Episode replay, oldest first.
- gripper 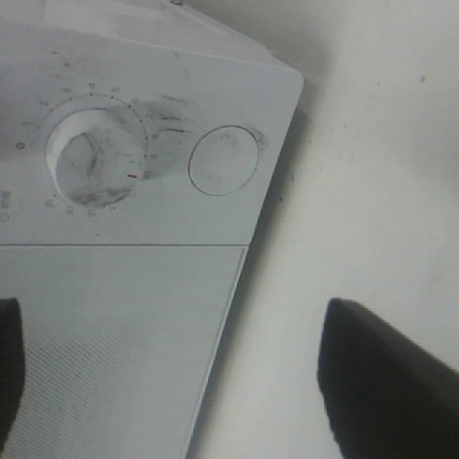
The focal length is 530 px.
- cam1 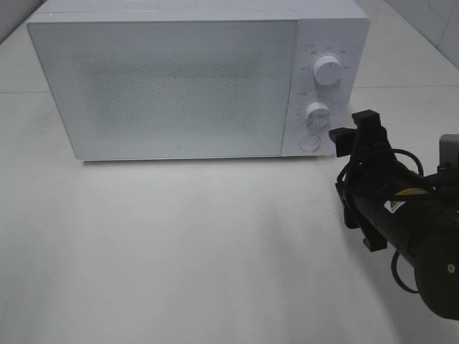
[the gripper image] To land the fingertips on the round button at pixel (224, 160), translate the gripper 0.028 meters right, 0.001 meters up and 0.135 meters forward.
